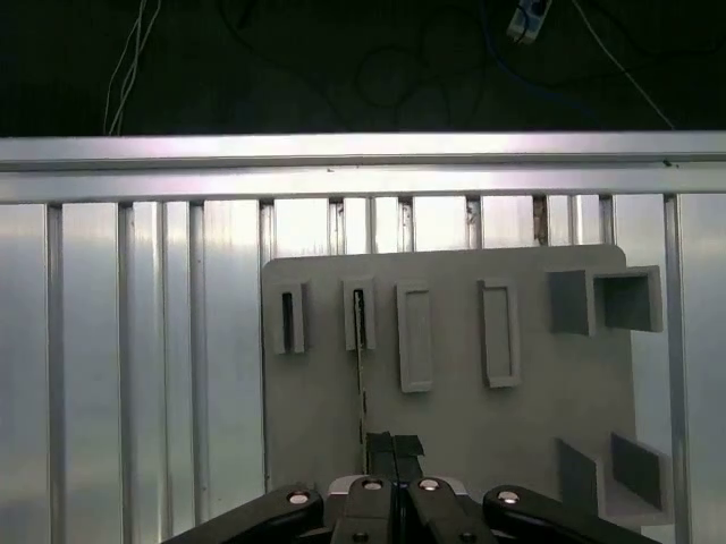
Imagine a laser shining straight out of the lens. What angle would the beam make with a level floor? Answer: approx. 87 deg
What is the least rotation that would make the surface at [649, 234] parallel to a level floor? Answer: approx. 0 deg
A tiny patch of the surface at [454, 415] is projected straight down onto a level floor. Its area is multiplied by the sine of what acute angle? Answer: approx. 89 deg
